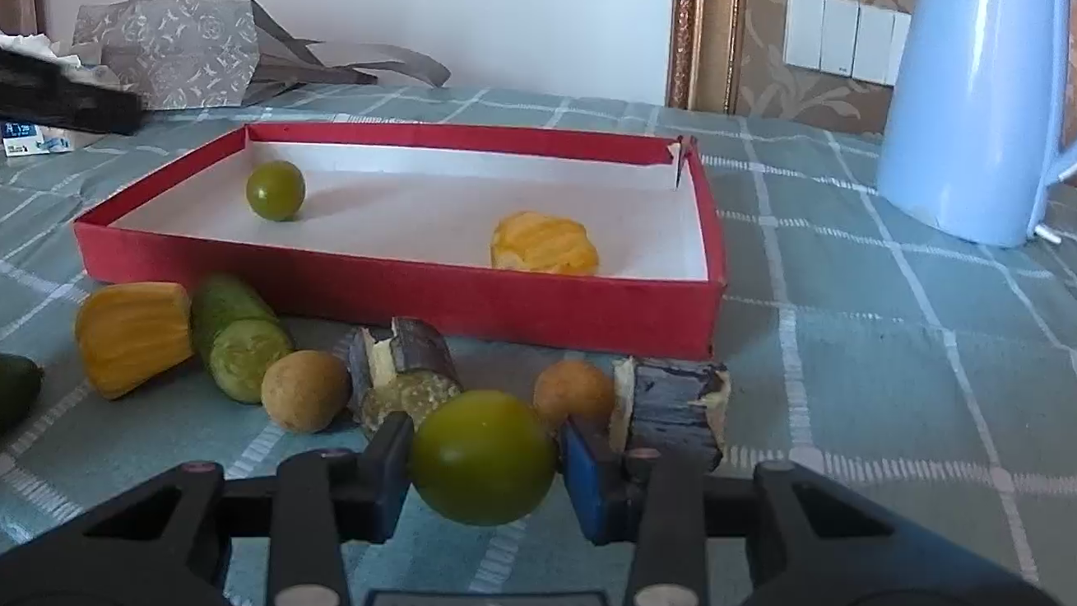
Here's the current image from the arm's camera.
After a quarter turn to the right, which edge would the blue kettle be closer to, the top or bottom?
bottom
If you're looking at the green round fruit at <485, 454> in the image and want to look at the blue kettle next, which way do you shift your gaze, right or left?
right
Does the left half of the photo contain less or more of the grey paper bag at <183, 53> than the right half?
more
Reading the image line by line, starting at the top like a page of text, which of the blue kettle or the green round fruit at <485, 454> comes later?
the green round fruit
